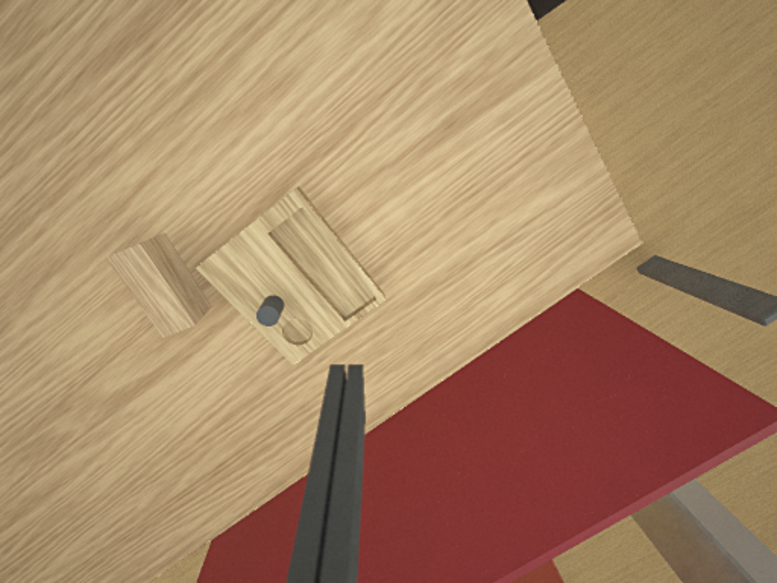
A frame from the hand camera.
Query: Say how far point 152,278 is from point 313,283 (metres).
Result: 0.17 meters
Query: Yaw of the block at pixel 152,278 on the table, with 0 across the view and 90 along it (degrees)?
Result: 69 deg
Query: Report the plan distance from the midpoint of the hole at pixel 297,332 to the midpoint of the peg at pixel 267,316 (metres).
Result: 0.05 meters
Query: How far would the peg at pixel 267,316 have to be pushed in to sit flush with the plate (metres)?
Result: 0.03 meters
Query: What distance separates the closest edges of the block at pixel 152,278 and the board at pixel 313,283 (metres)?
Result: 0.02 meters
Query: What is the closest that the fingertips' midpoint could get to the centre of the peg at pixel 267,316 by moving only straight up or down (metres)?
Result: 0.15 meters
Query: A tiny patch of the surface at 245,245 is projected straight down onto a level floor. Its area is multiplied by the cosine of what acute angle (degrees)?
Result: 0 deg
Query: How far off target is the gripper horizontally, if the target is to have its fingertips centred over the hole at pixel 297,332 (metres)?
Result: 0.16 meters
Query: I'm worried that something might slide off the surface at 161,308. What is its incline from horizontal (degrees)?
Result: 0 deg
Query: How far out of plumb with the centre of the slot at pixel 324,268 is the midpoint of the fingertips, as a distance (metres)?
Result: 0.07 meters
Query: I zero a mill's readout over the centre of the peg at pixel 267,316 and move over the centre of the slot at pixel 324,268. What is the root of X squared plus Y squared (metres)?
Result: 0.08 meters
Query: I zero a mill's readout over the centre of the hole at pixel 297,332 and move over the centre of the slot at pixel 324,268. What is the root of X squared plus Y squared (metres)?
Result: 0.09 meters
